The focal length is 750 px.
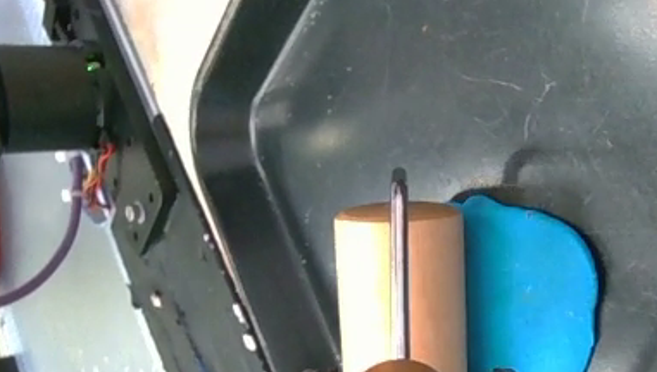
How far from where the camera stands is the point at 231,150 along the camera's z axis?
0.36m

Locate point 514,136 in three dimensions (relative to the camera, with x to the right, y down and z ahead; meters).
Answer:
(0.056, -0.015, 0.222)

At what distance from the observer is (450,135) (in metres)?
0.25

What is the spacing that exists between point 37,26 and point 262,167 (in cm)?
32.5

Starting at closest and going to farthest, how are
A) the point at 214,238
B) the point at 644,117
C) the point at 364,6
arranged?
the point at 644,117, the point at 364,6, the point at 214,238

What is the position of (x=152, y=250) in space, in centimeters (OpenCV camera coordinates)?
(-10.4, 4.0, 47.1)

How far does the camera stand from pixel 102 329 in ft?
1.89

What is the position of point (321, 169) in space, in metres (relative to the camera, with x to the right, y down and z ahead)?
(-0.002, -0.006, 0.314)

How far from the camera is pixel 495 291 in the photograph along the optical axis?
231 millimetres

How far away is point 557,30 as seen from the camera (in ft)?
0.68

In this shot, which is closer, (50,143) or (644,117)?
(644,117)

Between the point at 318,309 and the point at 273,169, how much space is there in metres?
0.07

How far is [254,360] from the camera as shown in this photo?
385 mm

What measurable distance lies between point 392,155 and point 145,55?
0.23 metres

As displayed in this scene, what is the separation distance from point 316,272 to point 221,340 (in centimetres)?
11.0

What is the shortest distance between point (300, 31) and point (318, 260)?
95mm

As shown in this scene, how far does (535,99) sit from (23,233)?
62.1cm

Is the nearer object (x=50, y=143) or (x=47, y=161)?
(x=50, y=143)

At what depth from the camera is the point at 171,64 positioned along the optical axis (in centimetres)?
42.7

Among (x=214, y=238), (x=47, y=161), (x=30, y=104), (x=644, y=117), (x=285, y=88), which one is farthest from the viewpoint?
(x=47, y=161)

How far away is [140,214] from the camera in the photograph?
0.46 metres

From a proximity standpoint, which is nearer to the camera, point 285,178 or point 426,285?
point 426,285

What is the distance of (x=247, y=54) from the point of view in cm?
33.2
